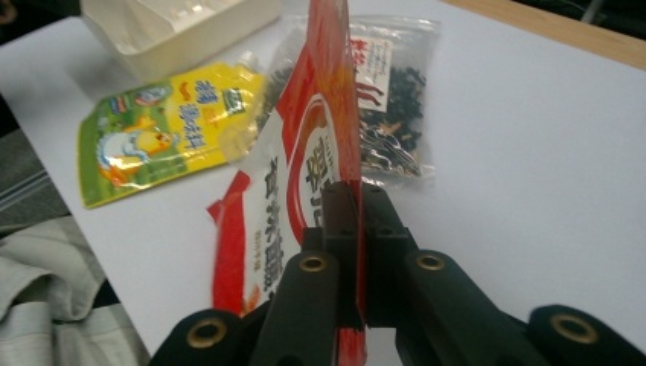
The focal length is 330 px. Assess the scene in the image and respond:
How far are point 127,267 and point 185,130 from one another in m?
0.14

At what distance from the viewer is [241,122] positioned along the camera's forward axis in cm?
32.9

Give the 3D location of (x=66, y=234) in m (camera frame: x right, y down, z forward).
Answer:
(-0.290, 0.057, 0.372)

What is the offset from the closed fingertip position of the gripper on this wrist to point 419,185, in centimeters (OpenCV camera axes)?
(7.5, -0.7, 17.0)

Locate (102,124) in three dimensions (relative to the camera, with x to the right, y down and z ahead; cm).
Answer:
(-22.0, -6.0, 33.0)

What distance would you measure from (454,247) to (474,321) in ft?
0.69

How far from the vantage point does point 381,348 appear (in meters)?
0.21

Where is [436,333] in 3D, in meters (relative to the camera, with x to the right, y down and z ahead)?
(0.019, 0.025, 0.054)

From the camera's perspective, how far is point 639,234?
0.792ft

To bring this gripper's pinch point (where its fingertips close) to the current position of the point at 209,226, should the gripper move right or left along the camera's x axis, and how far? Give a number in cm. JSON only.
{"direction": "left", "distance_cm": 10.3}

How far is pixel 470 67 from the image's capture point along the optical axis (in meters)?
0.36

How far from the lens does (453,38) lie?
0.40m

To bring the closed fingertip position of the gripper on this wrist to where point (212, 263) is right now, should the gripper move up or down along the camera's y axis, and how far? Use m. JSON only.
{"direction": "down", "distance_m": 0.053}

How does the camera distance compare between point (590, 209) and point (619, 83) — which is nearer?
point (590, 209)

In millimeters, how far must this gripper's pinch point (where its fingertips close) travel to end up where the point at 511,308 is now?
176

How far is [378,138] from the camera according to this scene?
0.28 metres

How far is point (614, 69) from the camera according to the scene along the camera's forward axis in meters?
0.34

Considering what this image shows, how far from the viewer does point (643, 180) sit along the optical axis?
266 mm

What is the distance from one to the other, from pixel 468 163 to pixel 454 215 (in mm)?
56

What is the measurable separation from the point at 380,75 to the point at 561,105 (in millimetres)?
179

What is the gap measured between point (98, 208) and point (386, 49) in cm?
32.7

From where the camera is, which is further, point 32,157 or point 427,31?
point 32,157

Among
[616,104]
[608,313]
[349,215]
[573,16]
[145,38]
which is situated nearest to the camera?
[349,215]

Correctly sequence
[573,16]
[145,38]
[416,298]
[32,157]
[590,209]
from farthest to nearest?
[573,16] > [32,157] > [145,38] > [590,209] > [416,298]

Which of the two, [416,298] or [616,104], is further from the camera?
[616,104]

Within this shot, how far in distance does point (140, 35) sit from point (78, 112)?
0.471 feet

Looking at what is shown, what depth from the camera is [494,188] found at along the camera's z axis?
0.899 feet
